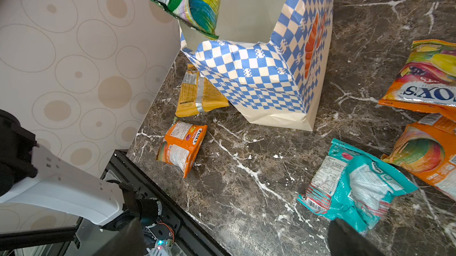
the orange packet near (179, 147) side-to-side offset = 15 centimeters left
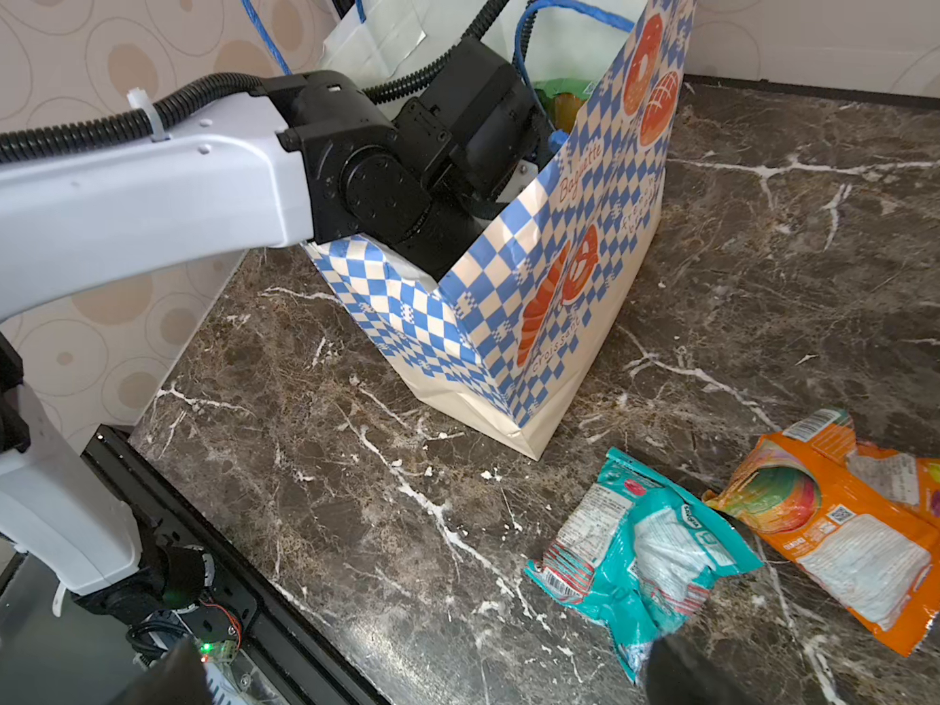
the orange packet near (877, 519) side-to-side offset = 30 centimeters right
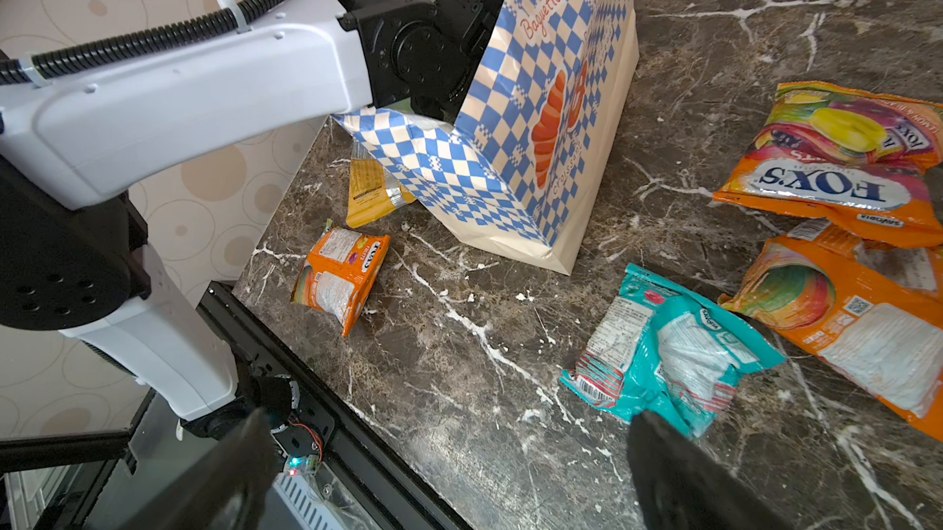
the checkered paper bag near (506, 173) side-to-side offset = 3 centimeters right
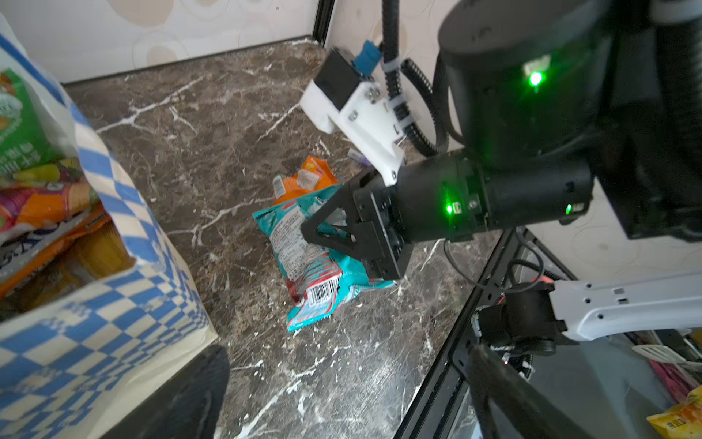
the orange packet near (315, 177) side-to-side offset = 5 centimeters left
